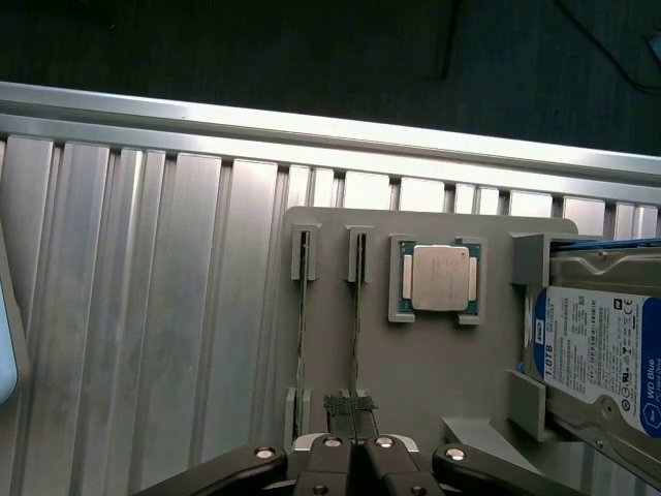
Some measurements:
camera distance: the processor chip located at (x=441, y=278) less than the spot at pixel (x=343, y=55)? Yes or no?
Yes
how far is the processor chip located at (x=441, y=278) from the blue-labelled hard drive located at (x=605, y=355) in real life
3.9 in
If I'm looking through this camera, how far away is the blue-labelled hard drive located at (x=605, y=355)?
It's roughly 7.8 in from the lens.
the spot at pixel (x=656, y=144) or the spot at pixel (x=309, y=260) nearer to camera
The spot at pixel (x=309, y=260) is in front.
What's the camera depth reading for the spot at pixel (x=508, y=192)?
11.7 in from the camera.
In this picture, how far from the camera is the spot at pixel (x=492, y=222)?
Around 11.2 in.
